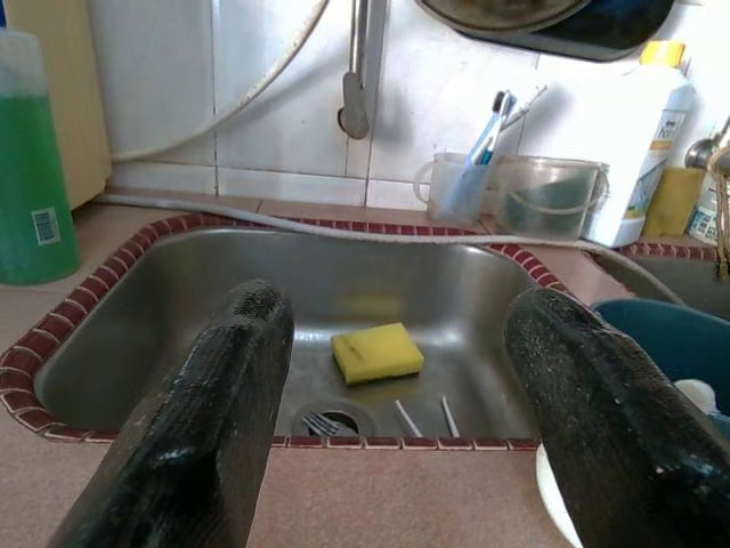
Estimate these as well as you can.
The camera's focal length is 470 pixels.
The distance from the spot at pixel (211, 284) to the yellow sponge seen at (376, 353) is 20.7 centimeters.
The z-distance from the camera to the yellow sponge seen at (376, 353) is 53.9 centimeters.
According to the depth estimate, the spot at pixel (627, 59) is 55.1 centimeters from the camera.
